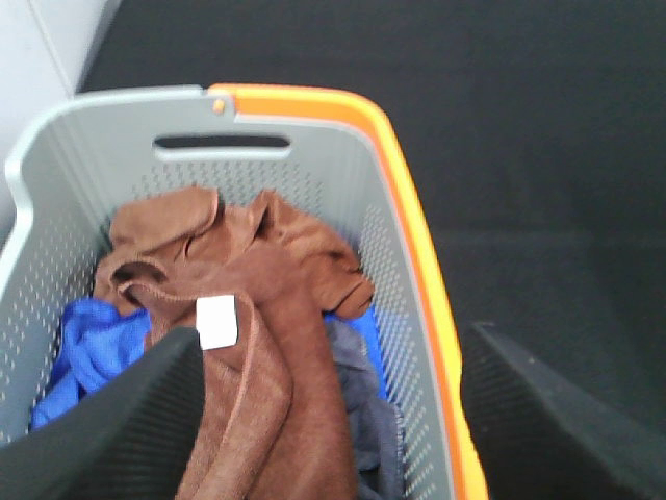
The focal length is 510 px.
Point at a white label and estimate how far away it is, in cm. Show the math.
Location: (216, 322)
Opposite edges: (214, 295), (218, 348)
Size in the image = √((218 − 214)² + (348 − 295)²) = 53 px
Actual size ≈ 3.6 cm
Distance from the camera = focal length × actual size / size in the image = 510 × 3.6 / 53 = 34.6 cm
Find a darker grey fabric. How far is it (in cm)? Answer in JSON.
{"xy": [369, 427], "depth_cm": 35.3}
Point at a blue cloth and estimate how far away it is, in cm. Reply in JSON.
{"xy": [95, 349], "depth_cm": 36.9}
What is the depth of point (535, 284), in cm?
52.7
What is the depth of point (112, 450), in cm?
7.3
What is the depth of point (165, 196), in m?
0.458
